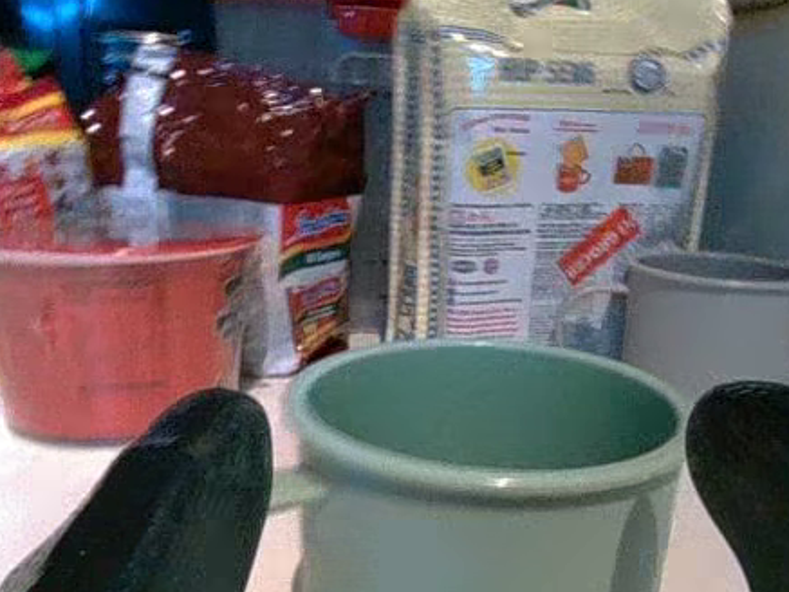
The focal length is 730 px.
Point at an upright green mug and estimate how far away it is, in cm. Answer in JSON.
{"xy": [481, 556], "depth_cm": 12.8}
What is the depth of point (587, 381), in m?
0.19
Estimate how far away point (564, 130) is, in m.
0.34
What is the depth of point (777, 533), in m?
0.08
